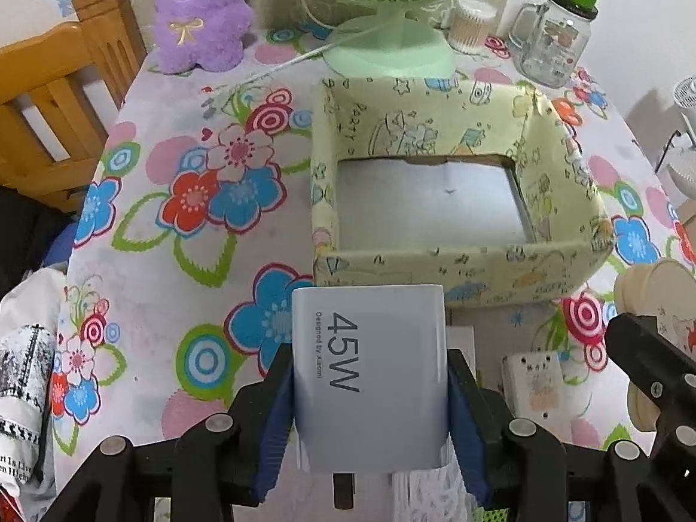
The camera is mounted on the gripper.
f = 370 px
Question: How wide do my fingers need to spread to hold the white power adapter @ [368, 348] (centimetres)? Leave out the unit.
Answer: 4.2

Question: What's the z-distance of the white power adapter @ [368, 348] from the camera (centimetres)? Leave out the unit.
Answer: 9.9

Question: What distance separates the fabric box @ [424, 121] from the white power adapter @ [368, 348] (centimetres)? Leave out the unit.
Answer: 23.7

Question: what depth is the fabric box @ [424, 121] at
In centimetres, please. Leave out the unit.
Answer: 28.6

